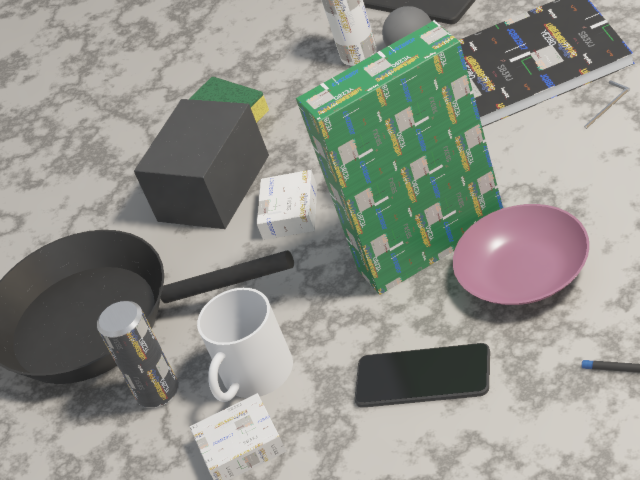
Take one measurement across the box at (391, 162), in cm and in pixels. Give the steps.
Physical span ≈ 18.7 cm
Edges: (327, 186), (482, 130)
Span in pixels = sqrt((482 - 327)^2 + (186 - 130)^2) = 165 px
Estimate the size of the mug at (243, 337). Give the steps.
Physical span ≈ 12.0 cm
Edges: (234, 289), (255, 393)
Span in pixels = sqrt((255 - 234)^2 + (393 - 289)^2) = 106 px
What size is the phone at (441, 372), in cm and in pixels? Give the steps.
Physical span ≈ 15.0 cm
Edges: (356, 381), (489, 368)
Span in pixels = sqrt((489 - 356)^2 + (381 - 368)^2) = 134 px
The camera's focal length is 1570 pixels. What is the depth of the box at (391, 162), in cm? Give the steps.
Distance from the camera = focal length * physical span / span in pixels = 1570 * 18.7 / 165 = 177.9 cm
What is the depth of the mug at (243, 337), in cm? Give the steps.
Distance from the camera = focal length * physical span / span in pixels = 1570 * 12.0 / 106 = 177.7 cm
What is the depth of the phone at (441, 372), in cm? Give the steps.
Distance from the camera = focal length * physical span / span in pixels = 1570 * 15.0 / 134 = 175.7 cm
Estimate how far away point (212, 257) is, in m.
1.98
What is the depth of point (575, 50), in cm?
204.4
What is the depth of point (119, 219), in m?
2.08
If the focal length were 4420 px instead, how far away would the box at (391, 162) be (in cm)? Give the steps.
Distance from the camera = focal length * physical span / span in pixels = 4420 * 18.7 / 165 = 500.9 cm
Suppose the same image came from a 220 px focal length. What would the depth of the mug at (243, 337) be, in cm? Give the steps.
Distance from the camera = focal length * physical span / span in pixels = 220 * 12.0 / 106 = 24.9 cm
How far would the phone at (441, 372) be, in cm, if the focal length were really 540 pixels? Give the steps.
Distance from the camera = focal length * physical span / span in pixels = 540 * 15.0 / 134 = 60.4 cm
